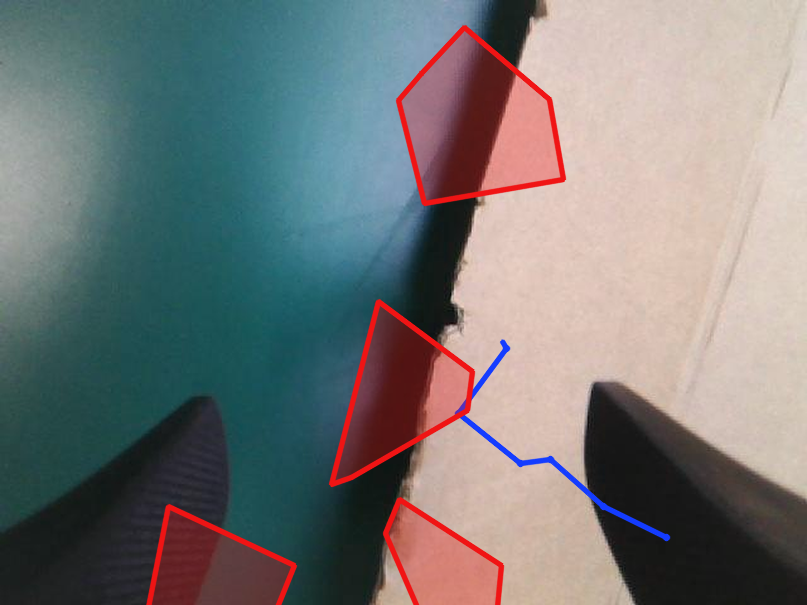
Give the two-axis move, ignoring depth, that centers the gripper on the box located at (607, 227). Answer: You'd go 6.4 cm to the right and 1.6 cm up.
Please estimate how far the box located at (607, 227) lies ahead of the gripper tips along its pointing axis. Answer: Roughly 8.6 cm ahead of the tips.
